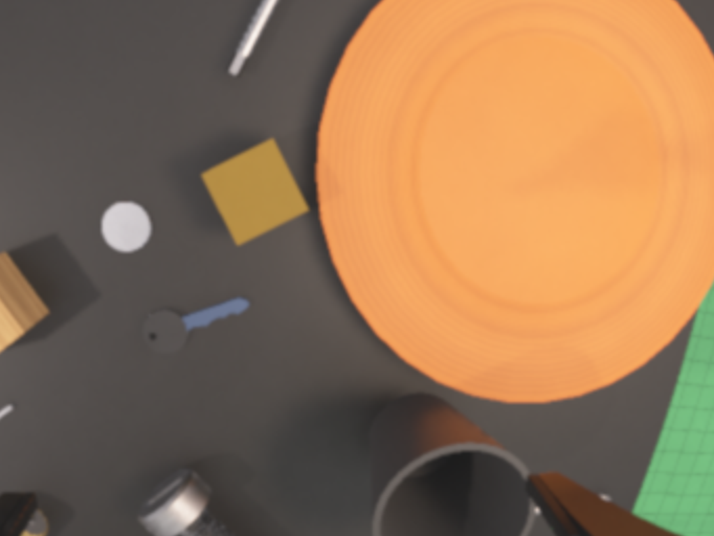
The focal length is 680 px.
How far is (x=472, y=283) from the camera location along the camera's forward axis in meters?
0.334

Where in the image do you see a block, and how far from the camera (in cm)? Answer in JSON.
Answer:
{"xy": [254, 191], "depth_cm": 28.3}

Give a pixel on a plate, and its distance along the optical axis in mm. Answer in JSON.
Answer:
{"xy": [528, 168], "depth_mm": 328}

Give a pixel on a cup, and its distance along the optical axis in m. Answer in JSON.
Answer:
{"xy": [444, 495], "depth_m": 0.331}

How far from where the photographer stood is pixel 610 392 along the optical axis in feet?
1.189

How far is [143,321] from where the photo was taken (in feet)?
1.051

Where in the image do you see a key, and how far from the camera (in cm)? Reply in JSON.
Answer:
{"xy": [179, 325], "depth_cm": 31.9}

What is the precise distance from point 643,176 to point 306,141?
179 mm

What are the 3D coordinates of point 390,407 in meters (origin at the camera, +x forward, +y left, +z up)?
(0.338, -0.018, -0.070)

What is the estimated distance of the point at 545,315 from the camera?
341 mm

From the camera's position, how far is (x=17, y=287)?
295 millimetres

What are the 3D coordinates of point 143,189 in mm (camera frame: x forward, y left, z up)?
(309, 101, 37)

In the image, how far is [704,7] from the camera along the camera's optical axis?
330 millimetres

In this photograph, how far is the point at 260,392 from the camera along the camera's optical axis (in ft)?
1.098

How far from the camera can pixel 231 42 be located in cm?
30.2

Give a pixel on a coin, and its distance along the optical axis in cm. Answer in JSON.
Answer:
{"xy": [126, 227], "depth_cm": 30.9}
